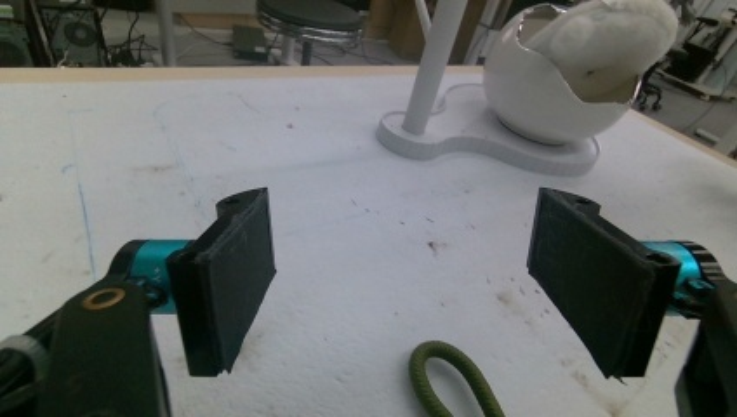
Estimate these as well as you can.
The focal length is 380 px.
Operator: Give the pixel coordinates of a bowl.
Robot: x=567, y=79
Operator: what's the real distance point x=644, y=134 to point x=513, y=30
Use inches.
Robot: Best guess: 13.1 in.
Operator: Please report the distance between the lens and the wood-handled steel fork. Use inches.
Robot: This image doesn't seem to have a wood-handled steel fork in it.
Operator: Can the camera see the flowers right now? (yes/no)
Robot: no
